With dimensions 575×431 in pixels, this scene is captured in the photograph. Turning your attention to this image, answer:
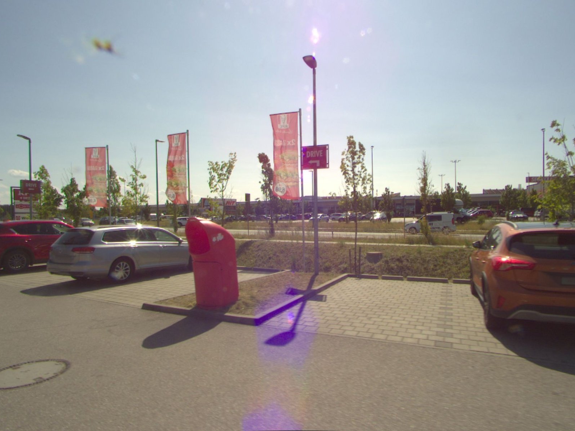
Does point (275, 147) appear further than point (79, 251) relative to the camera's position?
Yes

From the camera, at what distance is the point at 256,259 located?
63.5 feet

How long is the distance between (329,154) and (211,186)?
944cm

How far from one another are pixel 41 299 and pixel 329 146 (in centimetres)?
770

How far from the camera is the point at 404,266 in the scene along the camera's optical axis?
15.2m

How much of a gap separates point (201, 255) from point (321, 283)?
11.7ft

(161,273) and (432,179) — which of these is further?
(432,179)

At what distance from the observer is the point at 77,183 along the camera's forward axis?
26.0m

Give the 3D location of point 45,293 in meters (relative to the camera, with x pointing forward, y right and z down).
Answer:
(7.91, -5.36, 1.66)

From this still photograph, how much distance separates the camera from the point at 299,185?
16.6 meters

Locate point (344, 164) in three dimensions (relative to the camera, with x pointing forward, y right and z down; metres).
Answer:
(14.29, 2.31, -1.97)

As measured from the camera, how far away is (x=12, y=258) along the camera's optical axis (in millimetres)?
11275

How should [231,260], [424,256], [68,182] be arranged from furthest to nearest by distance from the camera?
[68,182], [424,256], [231,260]

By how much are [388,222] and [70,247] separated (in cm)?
4428

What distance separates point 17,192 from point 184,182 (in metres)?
25.2

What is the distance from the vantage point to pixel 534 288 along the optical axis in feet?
13.9

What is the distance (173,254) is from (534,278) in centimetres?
911

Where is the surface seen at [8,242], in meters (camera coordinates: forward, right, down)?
(11.13, -8.67, 0.82)

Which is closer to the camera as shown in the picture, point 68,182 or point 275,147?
point 275,147

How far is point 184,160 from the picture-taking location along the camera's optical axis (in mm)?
20592

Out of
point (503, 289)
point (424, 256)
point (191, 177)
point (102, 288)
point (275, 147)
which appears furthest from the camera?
point (191, 177)

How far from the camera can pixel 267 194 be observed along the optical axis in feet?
87.5

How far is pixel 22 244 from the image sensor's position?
11.5 meters
